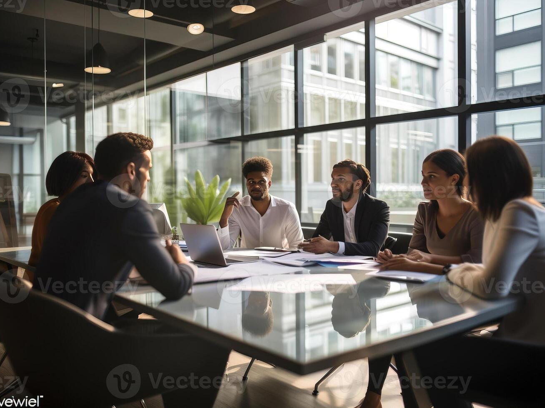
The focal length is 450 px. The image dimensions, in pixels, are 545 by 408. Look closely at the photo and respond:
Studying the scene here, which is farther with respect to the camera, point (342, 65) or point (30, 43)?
point (342, 65)

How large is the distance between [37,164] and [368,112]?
357cm

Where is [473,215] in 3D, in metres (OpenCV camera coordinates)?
(0.95, 0.06, 2.17)

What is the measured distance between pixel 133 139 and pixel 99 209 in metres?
0.32

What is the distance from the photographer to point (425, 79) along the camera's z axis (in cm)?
492

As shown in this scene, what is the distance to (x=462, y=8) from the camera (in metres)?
4.19

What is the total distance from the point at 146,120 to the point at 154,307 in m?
4.41

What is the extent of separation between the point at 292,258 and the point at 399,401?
3.07ft

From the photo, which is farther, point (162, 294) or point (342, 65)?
point (342, 65)

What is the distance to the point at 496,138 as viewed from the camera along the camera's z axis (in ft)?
5.05

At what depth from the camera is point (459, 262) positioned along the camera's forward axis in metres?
1.99

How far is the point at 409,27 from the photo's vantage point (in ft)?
16.9

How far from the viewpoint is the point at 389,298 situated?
148 cm

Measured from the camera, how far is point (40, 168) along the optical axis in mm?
4677

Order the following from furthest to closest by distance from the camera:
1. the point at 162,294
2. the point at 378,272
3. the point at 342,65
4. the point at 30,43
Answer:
the point at 342,65 > the point at 30,43 > the point at 378,272 > the point at 162,294

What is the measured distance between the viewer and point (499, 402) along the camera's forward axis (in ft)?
4.54

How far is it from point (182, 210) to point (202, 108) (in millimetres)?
1359

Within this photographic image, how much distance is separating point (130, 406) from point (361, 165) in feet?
6.95

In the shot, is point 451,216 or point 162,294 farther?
point 451,216

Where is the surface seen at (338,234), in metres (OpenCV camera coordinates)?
(0.47, 0.22, 3.22)

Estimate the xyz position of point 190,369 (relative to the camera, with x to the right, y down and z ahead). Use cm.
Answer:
(-27, 55, 148)

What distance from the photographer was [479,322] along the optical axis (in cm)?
127

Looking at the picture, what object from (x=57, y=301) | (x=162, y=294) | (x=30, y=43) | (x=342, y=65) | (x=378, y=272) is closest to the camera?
(x=57, y=301)
